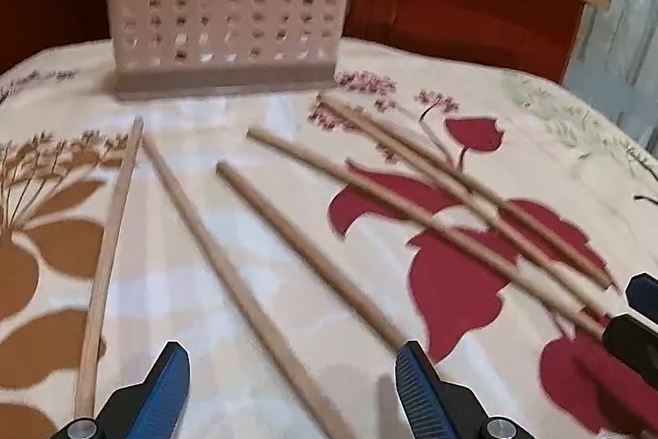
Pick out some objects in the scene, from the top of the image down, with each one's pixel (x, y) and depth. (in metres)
- wooden chopstick: [357, 119], 0.277 m
- wooden chopstick: [587, 268], 0.180 m
- wooden chopstick: [367, 310], 0.151 m
- wooden chopstick: [84, 405], 0.113 m

